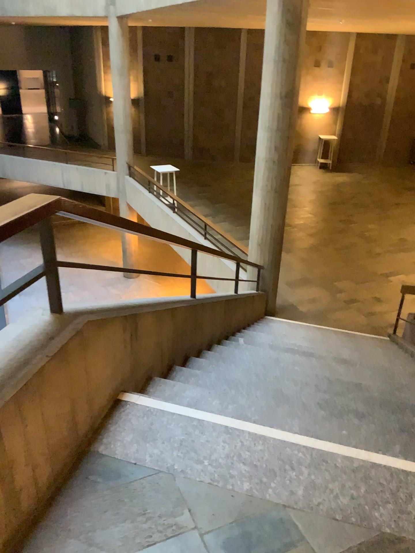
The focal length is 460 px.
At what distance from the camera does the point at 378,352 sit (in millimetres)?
4410

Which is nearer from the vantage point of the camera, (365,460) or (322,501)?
(322,501)

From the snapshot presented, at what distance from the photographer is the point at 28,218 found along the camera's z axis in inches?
53.5

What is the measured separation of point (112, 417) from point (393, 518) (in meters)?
1.12

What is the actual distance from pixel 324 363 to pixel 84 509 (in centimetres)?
249

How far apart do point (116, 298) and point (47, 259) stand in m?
0.68

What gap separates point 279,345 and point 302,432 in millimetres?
2212

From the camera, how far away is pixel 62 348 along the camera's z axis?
1549mm

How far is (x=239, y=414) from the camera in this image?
2.10 metres

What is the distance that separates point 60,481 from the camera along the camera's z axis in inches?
63.7

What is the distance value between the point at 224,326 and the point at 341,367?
1.06 metres

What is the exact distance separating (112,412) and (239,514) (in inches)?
27.7

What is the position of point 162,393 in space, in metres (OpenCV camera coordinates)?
(-0.23, 0.62, 2.33)

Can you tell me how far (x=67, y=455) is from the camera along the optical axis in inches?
65.7

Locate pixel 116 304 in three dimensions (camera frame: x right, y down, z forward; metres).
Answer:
(-0.40, 0.15, 2.06)

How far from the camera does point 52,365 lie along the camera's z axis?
1.49 meters

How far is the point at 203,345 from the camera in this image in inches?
136

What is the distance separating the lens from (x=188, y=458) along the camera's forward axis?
1.73m

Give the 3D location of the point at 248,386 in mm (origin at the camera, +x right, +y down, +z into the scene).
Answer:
(240, 665, 2621)
